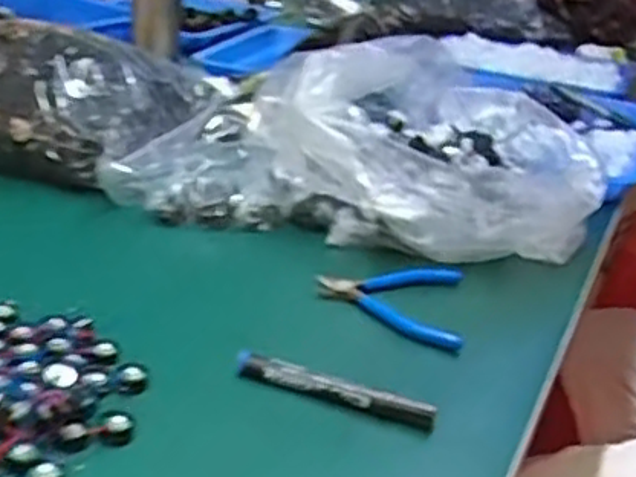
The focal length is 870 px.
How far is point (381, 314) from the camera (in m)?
0.693
